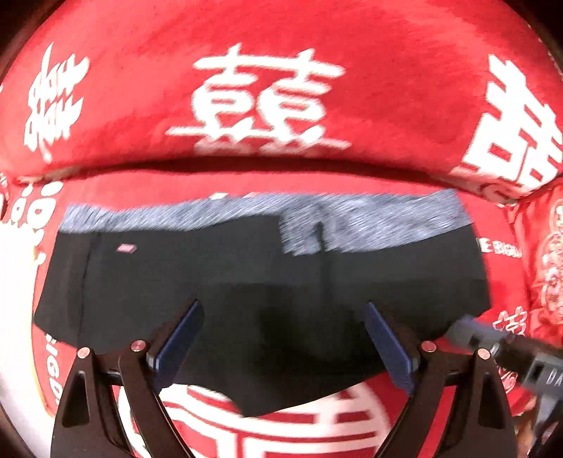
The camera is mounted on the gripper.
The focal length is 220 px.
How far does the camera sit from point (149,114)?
That's 191 millimeters.
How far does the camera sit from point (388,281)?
That's 214 millimeters.
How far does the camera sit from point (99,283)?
That's 194 millimeters.
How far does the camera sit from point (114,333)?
That's 178 millimeters.
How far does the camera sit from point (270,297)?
That's 207 millimeters.
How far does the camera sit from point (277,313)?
That's 202 millimeters.
